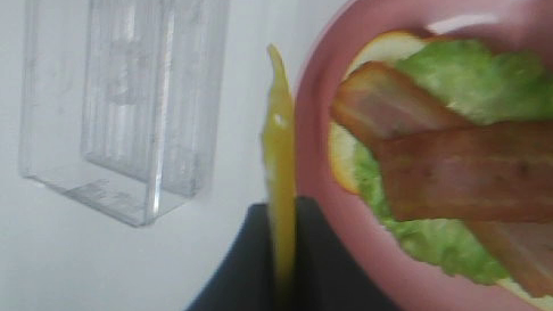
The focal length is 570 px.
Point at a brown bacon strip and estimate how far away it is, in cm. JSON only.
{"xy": [544, 171], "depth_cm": 24.4}
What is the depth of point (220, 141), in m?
0.38
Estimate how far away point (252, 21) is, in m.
0.36
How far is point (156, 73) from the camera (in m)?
0.40
